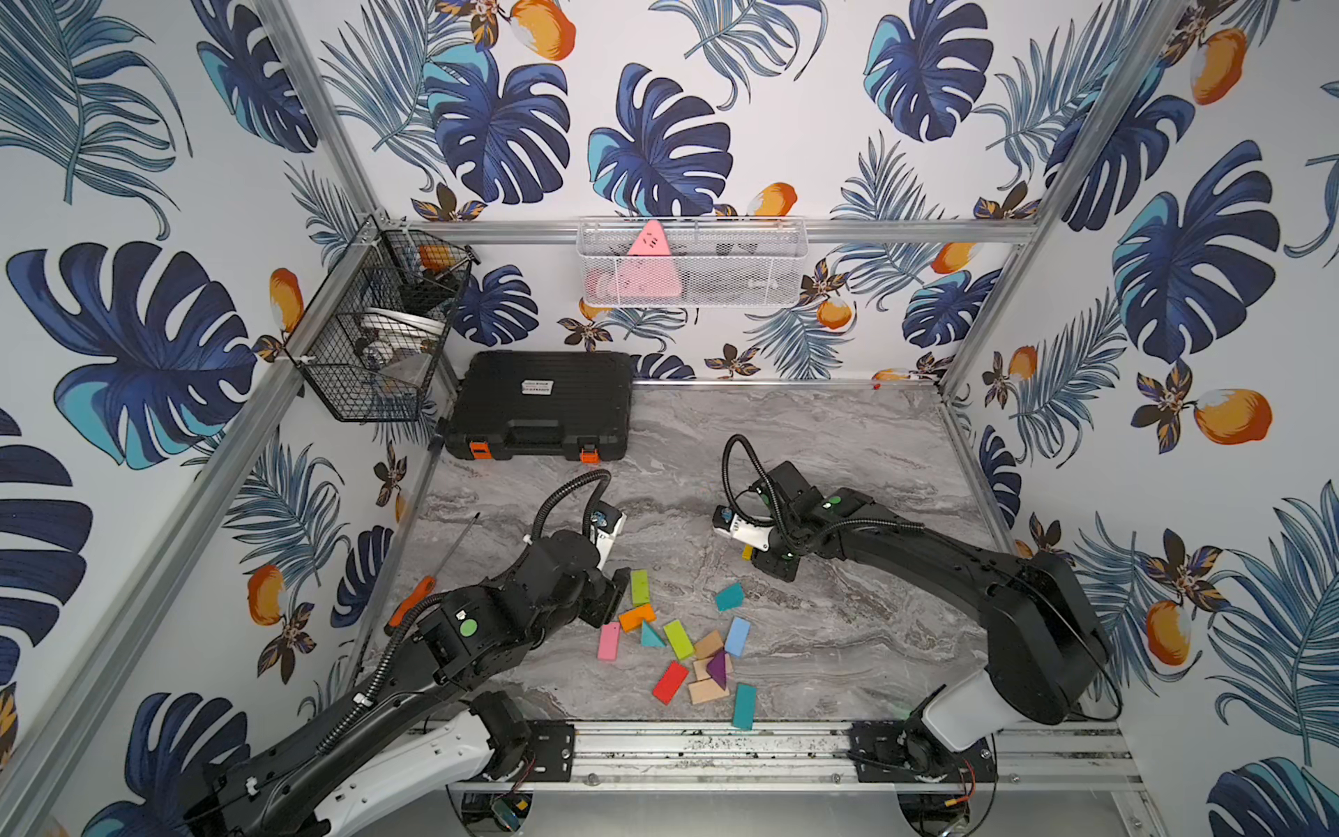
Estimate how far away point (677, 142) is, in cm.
84.3
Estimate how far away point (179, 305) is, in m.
0.579
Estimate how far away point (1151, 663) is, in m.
0.726
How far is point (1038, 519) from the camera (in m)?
0.968
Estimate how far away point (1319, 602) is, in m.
0.531
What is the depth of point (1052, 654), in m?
0.448
